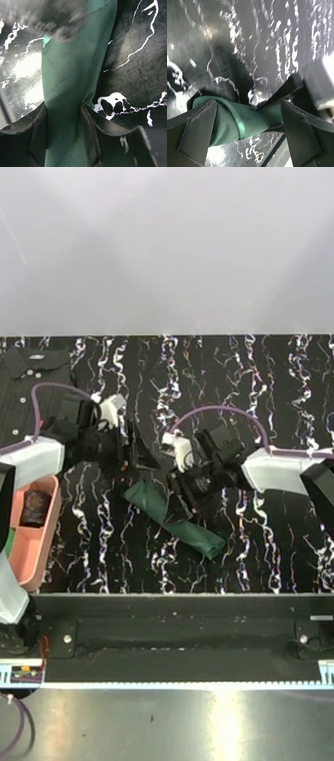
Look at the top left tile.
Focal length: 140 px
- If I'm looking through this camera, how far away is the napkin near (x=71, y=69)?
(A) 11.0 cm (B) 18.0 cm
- (A) 11.0 cm
